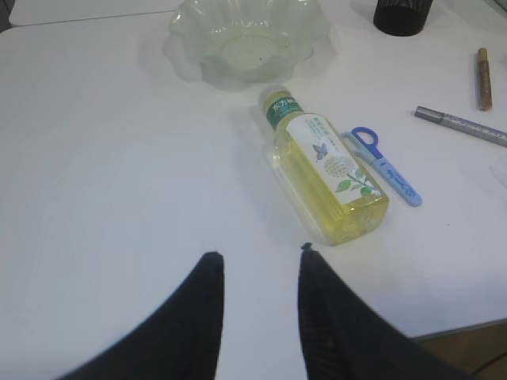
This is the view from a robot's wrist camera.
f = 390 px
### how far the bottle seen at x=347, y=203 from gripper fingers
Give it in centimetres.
The bottle sits 24.2 cm from the gripper's fingertips.

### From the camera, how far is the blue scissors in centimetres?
The camera depth at the blue scissors is 46.0 cm.

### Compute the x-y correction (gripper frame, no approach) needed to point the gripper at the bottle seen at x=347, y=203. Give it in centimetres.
To line the gripper up with the bottle seen at x=347, y=203 in its own frame, it should move 8.0 cm to the right and 7.5 cm down.

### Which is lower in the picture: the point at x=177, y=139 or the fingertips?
In the picture, the fingertips appear lower than the point at x=177, y=139.

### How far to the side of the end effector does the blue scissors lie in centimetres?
For the fingers to line up with the blue scissors, the hand should shift 12.9 cm to the right.

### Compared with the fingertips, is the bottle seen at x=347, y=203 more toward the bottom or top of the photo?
The bottle seen at x=347, y=203 is nearer the top of the photo than the fingertips.

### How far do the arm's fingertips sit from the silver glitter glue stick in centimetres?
The straight-line distance between the gripper tips and the silver glitter glue stick is 44.6 cm.

